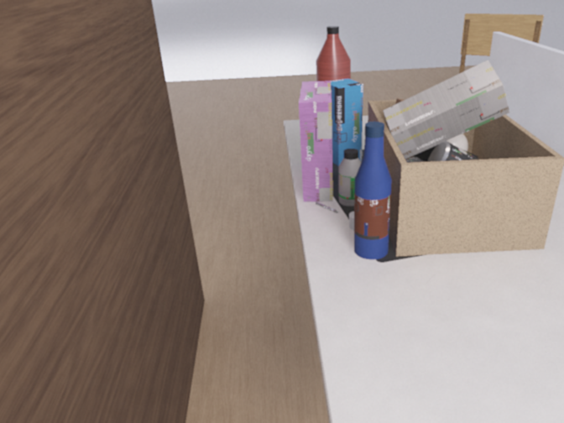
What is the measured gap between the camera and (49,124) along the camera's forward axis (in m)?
0.69

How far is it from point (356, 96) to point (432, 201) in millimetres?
438

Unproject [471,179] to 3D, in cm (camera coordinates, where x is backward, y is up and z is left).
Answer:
(-74.2, 5.2, -30.4)

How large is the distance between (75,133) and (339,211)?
0.50 meters

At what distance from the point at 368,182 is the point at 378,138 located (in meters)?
0.07

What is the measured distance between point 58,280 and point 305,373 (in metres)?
1.01

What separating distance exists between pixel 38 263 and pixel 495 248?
702mm

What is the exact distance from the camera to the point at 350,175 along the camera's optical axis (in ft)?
3.13

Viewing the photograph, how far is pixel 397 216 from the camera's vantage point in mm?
788

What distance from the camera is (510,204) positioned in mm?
761

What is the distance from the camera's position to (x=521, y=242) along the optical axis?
79.6cm

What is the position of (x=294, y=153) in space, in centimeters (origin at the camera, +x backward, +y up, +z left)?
(-127.9, 15.7, -3.5)

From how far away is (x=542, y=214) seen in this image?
76.9cm

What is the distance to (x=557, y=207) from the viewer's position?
928 millimetres

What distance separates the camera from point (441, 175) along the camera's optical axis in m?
0.74

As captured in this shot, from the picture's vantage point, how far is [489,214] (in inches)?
30.36

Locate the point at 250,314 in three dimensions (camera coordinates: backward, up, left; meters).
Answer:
(-1.783, -0.382, 0.114)

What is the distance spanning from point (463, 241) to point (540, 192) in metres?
0.14
